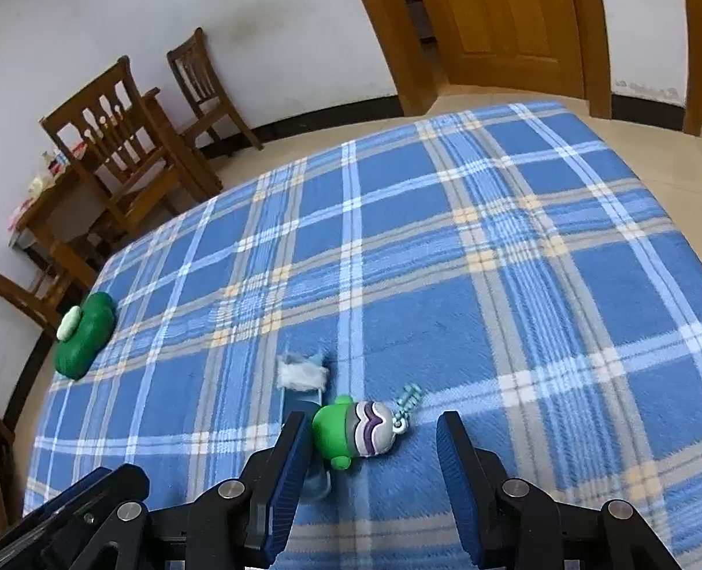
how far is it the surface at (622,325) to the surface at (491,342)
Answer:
5.7 cm.
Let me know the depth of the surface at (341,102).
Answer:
172.6 cm.
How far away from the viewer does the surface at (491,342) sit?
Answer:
13.4 cm.
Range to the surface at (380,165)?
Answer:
25.9 cm.
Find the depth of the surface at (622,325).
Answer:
11.3 cm.
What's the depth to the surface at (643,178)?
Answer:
84.2 cm.
